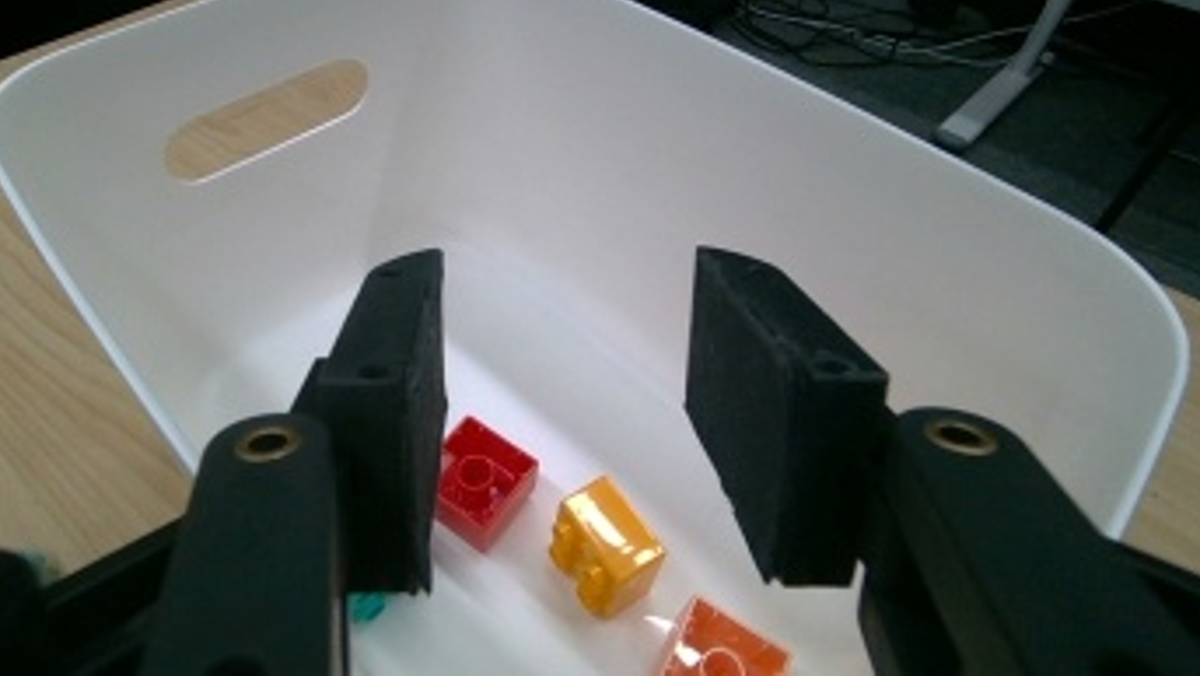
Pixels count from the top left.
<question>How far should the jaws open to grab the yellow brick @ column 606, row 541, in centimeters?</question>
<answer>3.9 centimeters</answer>
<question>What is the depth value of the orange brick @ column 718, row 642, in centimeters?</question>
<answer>22.6 centimeters</answer>
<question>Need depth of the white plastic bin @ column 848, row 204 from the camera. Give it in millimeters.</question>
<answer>216 millimeters</answer>
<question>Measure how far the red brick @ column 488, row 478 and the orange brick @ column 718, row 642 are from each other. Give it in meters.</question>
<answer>0.086 meters</answer>
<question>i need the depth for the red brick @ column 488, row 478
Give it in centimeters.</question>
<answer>25.8 centimeters</answer>
